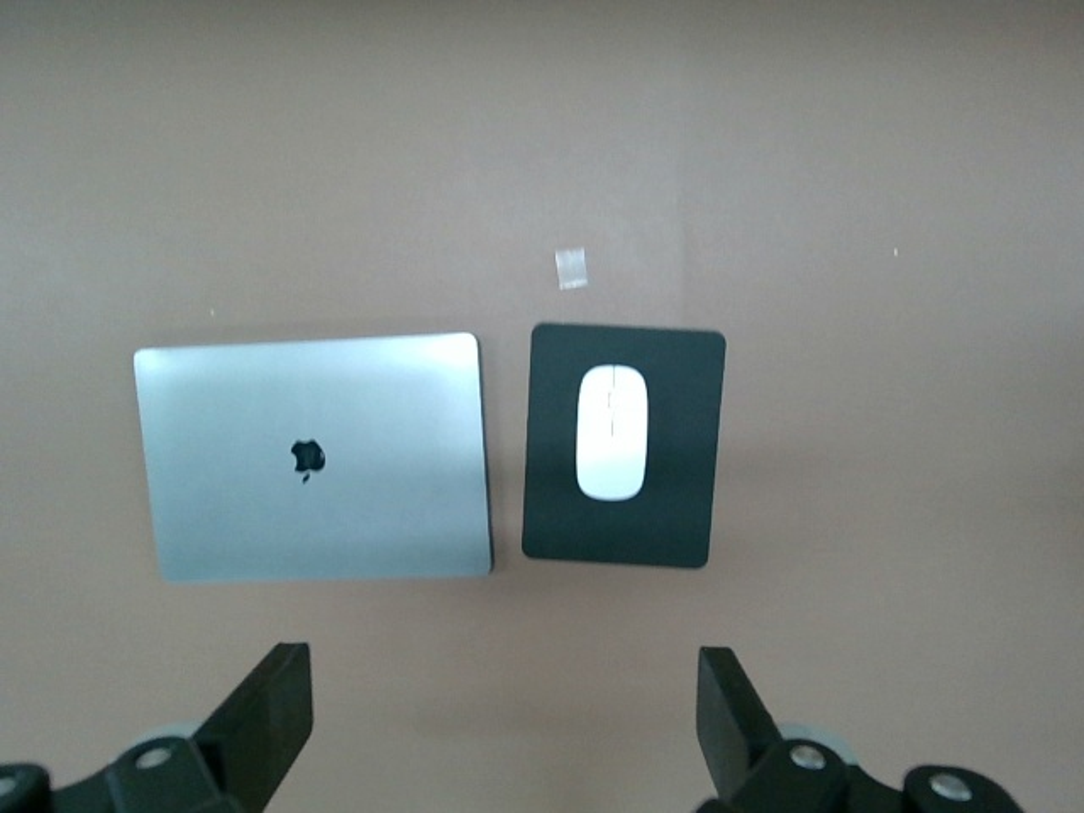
**To slide the silver laptop away from the white mouse, which way do I push it, left or right, from the camera's view?**
left

**If a gripper can open just wide enough to grasp the white mouse, can it open wide enough to grasp the silver laptop?**
no

**To keep a tool well away from the white mouse, on which side of the silver laptop should it wait, left or right in the image?**
left

**If the arm's fingers were set just wide enough for the silver laptop, would they be too narrow for the white mouse?**
no

